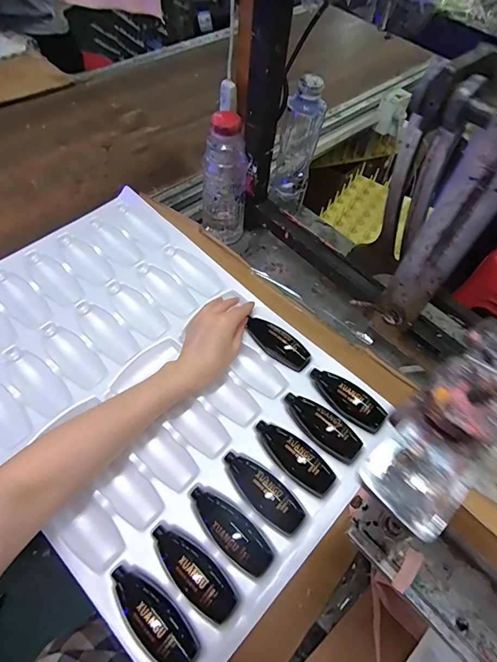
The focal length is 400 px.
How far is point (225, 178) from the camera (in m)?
0.567
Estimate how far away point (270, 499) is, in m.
0.411
